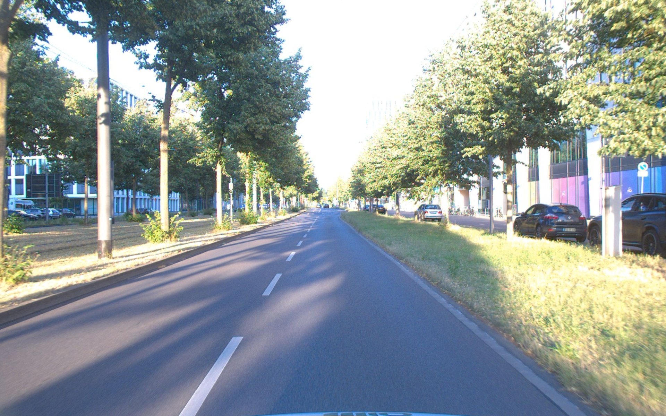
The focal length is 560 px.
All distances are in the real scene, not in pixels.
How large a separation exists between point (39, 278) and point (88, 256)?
534 centimetres

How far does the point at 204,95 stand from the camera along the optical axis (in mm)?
28005

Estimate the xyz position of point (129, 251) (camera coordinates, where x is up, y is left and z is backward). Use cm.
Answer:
(-133, 619, -1662)

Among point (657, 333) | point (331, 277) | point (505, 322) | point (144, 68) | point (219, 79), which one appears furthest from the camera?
point (219, 79)

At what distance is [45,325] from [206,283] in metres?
3.90

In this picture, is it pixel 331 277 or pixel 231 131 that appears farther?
pixel 231 131

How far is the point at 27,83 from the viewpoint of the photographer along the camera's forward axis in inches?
1152

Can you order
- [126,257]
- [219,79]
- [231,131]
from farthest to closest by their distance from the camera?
[219,79], [231,131], [126,257]

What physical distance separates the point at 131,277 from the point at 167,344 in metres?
5.90

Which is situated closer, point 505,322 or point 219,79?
point 505,322

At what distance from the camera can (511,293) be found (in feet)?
28.5

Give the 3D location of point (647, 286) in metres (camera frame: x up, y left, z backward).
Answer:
(-1.24, -4.91, -8.91)

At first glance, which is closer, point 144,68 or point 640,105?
point 640,105

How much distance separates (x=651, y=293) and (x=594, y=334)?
3.10 metres

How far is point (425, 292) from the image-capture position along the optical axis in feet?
31.7

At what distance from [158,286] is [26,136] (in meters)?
23.5

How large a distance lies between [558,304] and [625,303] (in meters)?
0.98

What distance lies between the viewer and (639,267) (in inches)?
442

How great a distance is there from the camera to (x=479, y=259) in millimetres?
13460

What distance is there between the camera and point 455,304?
336 inches

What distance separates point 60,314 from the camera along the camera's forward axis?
7.63 meters

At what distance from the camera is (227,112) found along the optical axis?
91.3ft

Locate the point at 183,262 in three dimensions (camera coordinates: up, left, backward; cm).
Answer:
(-145, 408, -1473)
